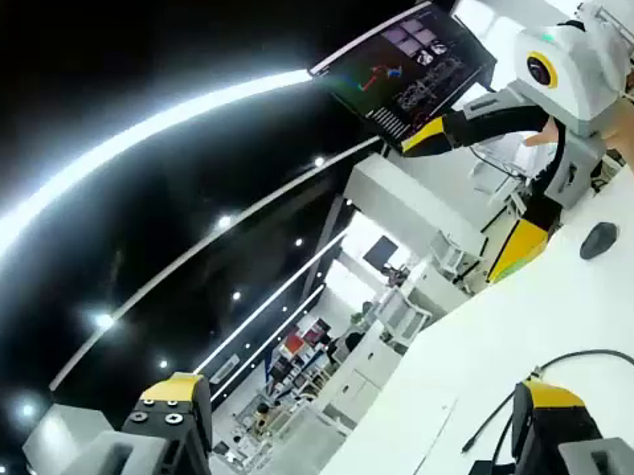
The range from the camera to the point at column 327, row 344 is 5.06 m.
Relative to the point at column 409, row 368, the point at column 452, row 216 is further back by 3.20 m.
Compared with the point at column 375, row 97, the point at column 358, row 213 is farther from the lens by 4.67 m.
From where the picture was taken, the point at column 577, row 335 is about 0.31 m away.
The z-distance from the camera to the point at column 204, row 119 is 2.50 m.
The direct distance between the point at column 452, row 216 and the point at column 409, row 368 works out to 3.81 m.
The vector from the point at column 204, row 119 to the point at column 577, row 335 has a length of 3.04 m.
